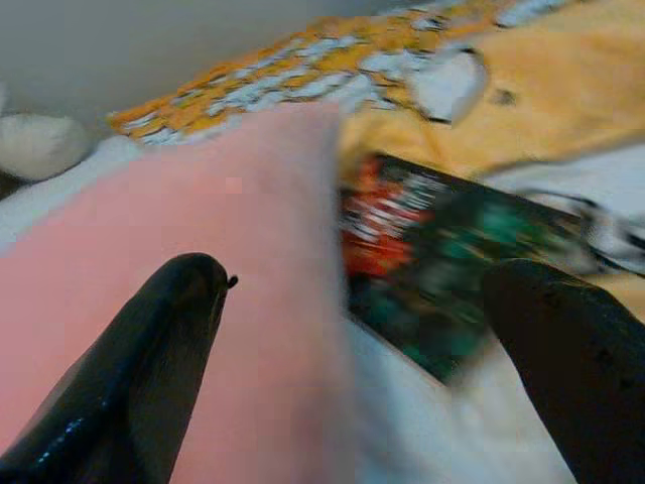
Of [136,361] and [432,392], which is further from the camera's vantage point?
[432,392]

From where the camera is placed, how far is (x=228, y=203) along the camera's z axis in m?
0.213

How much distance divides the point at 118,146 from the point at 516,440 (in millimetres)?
994

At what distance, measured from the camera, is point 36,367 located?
15.0 centimetres

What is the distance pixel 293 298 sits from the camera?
0.181 m

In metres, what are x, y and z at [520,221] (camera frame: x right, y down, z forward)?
(0.137, -0.012, 0.282)

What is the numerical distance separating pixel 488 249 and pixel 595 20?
0.231 meters

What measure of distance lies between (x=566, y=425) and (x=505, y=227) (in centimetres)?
22.7

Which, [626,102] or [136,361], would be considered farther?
[626,102]

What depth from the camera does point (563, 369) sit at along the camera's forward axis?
0.244 ft

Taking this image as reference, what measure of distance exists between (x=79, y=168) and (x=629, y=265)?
1.012 metres

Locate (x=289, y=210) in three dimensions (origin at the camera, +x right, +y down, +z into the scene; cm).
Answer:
(-1.8, -1.6, 22.6)

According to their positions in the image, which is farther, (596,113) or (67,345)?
(596,113)

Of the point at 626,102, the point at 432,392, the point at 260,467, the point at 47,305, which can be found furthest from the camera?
the point at 626,102

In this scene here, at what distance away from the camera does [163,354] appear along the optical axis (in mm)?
69

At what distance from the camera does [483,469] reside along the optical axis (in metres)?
0.211

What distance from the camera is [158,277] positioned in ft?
0.275

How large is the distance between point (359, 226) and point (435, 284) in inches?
3.70

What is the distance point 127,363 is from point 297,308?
0.392 feet

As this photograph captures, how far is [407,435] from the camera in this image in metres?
0.226

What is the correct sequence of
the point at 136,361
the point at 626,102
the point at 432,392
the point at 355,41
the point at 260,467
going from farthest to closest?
the point at 355,41 > the point at 626,102 > the point at 432,392 > the point at 260,467 > the point at 136,361

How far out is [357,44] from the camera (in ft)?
2.947

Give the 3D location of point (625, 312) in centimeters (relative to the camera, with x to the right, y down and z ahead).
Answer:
(5.1, 1.2, 6.9)
